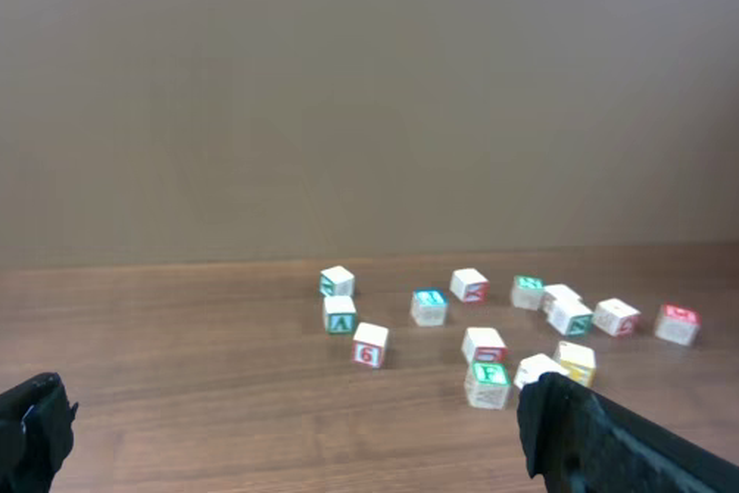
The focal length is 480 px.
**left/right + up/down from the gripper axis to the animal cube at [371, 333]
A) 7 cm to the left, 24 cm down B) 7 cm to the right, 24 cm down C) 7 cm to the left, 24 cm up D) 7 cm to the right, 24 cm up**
B

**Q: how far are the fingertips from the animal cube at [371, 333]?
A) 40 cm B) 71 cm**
A

